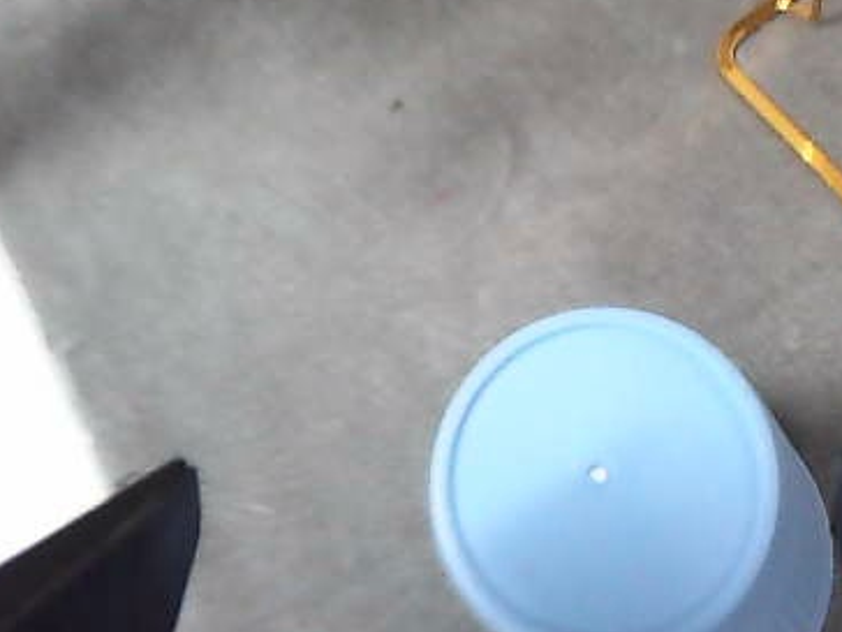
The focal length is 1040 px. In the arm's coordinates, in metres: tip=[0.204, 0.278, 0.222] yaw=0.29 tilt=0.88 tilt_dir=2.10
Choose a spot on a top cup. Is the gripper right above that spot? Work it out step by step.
Top cup: pixel (602, 487)
Where the gripper would land: (638, 601)
Offset right in the image ≈ -0.006 m
Offset up in the image ≈ 0.022 m
Image right, in the arm's axes = (cos(yaw), sin(yaw)) = (cos(0.29), sin(0.29)) = (0.958, 0.286)
Image up, in the arm's axes = (-sin(yaw), cos(yaw)) = (-0.286, 0.958)
Move = offset right · image right + offset up · image up = -0.006 · (0.958, 0.286) + 0.022 · (-0.286, 0.958) = (-0.012, 0.019) m
Goal = tip + move = (0.204, 0.278) + (-0.012, 0.019) = (0.192, 0.297) m
Length of the move = √((-0.012)² + 0.019²) = 0.022 m
Lined up (within 0.02 m)? 0.022 ≥ 0.02, so no
